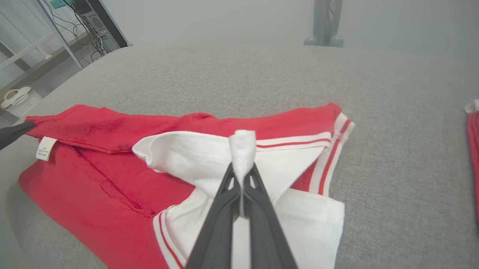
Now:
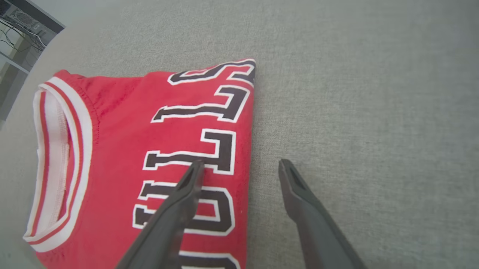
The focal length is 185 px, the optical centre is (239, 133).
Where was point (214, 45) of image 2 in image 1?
[238, 106]
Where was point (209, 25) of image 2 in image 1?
[239, 91]
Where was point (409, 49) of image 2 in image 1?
[360, 153]
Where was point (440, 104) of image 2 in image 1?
[369, 195]
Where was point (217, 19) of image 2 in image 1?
[245, 89]
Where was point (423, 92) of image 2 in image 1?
[360, 183]
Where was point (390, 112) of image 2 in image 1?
[335, 190]
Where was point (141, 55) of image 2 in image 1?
[183, 93]
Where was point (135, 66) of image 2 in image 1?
[176, 99]
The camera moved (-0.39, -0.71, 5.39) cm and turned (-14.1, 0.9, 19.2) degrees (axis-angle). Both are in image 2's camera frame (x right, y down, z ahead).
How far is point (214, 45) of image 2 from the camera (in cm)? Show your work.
Same point in image 1: (238, 106)
Lens distortion: small
Without the rotation = (238, 106) rotated by (14.1, -0.9, -19.2) degrees = (218, 60)
Disparity in y = 60 − 45 = 15 px
Pixels from centre = 60 − 133 = -73 px
Depth = (focal length × move down − pixels from centre × move ahead) / disparity = (185 × (-0.71) − (-73) × 5.39) / 15 = (-131.35 − (-393.47)) / 15 = 262.12 / 15 = 17.5 cm
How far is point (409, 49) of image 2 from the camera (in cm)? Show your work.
Same point in image 1: (360, 153)
Lens distortion: too large to triangulate
Depth by eye ≈ 10.9 cm
